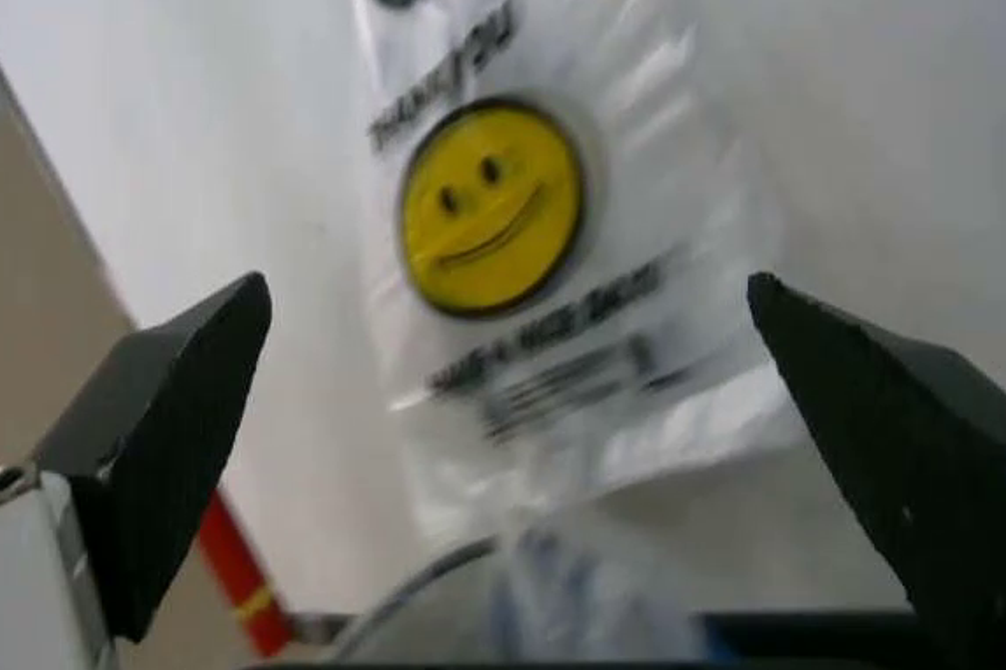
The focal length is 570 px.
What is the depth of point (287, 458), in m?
0.806
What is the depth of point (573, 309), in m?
0.404
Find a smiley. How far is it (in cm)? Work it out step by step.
Position in the image: (494, 190)
Endpoints: (401, 207), (582, 207)
Size in pixels = 582 − 401 = 181 px
Physical size ≈ 13.6 cm
Depth = focal length × physical size / size in pixels = 570 × 13.6 / 181 = 42.8 cm
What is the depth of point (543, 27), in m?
0.349
